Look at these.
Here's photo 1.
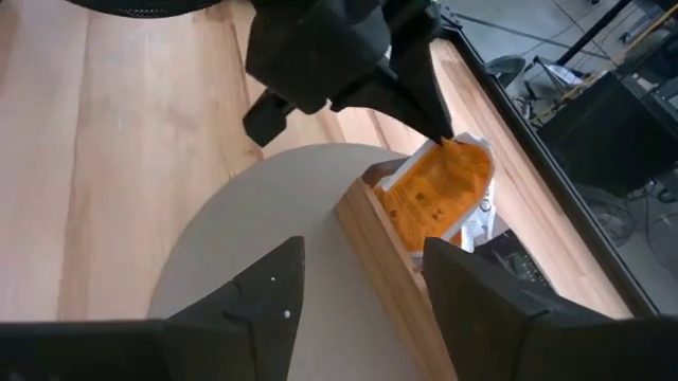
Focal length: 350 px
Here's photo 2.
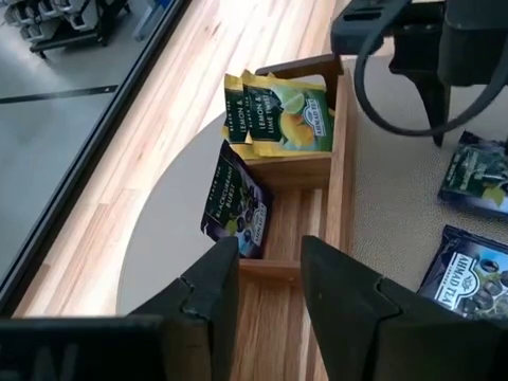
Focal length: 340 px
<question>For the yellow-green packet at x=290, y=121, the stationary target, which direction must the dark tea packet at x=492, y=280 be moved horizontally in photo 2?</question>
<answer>left</answer>
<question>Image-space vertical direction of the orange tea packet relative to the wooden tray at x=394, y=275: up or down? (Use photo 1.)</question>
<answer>up</answer>
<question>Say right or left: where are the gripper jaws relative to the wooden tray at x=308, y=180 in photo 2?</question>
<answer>left</answer>
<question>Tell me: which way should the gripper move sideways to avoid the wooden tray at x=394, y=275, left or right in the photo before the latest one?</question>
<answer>left</answer>
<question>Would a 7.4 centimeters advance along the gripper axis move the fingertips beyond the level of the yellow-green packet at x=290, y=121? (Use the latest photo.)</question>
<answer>no</answer>
